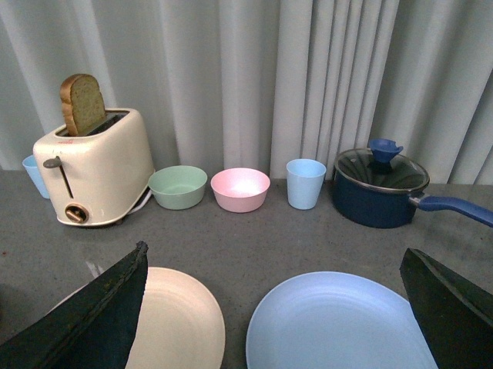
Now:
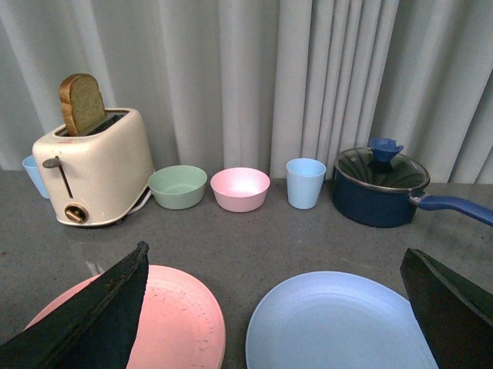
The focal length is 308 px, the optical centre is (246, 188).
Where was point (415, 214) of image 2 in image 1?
[415, 214]
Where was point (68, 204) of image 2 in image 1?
[69, 204]
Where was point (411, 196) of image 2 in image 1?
[411, 197]
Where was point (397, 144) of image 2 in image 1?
[397, 144]
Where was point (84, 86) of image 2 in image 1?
[85, 86]
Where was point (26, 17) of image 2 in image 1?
[27, 17]
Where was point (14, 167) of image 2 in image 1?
[14, 167]
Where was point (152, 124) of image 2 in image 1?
[152, 125]
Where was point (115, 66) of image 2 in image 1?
[115, 66]
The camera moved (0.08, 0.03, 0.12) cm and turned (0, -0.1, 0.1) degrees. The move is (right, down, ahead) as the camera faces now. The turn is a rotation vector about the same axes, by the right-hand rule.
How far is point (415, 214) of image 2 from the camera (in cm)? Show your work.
Match in image 1: (415, 214)
Lens distortion: small
With the camera's turn undone = (415, 214) rotated by (0, 0.1, -0.1) degrees = (416, 214)
Shift in x = 416 - 415 = 1 px, too small to triangulate
Depth: about 59.3 cm
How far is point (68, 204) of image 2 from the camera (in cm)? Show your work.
Match in image 1: (69, 204)
Lens distortion: small
With the camera's turn undone = (69, 204) rotated by (0, 0.1, -0.1) degrees = (70, 204)
Shift in x = 70 - 68 = 2 px, too small to triangulate
Depth: about 50.8 cm
